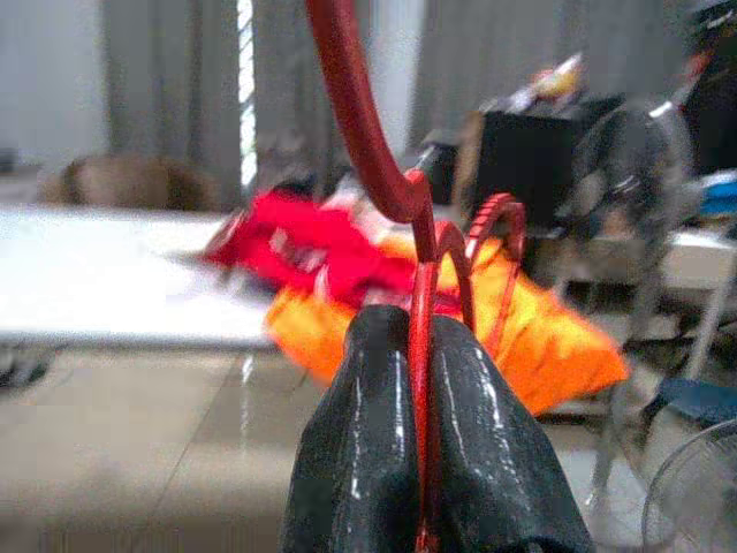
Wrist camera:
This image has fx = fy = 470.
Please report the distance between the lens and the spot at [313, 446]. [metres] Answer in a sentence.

The camera is 0.064 m from the spot at [313, 446].

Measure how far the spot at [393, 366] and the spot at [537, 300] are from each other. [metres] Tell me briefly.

About 0.658 m, straight-line.

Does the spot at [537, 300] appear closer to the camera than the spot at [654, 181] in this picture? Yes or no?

Yes

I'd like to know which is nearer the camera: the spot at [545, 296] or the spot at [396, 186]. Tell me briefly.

Should be the spot at [396, 186].

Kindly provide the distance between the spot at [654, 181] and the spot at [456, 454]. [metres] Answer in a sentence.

That's roughly 1.104 m.

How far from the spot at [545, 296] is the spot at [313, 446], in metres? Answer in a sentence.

I get 0.695 m.

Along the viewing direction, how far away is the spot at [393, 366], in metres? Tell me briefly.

Roughly 0.071 m.

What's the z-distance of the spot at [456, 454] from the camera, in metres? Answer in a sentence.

It's 0.062 m away.

